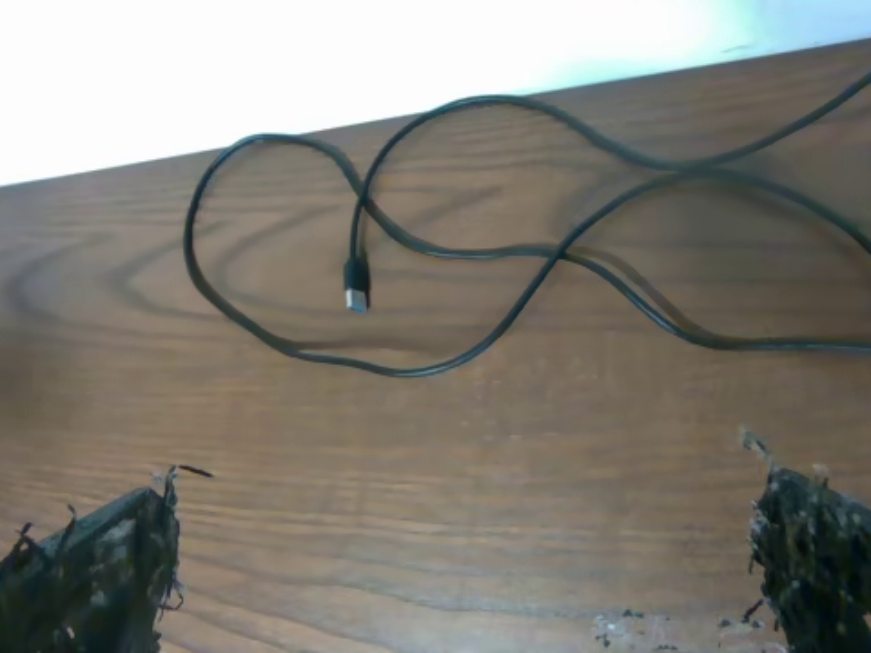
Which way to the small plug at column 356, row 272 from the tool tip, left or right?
Left.
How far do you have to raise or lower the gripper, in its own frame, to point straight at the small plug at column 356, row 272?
53 mm down.
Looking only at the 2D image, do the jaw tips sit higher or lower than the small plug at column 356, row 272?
Lower.
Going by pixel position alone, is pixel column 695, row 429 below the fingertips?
No.
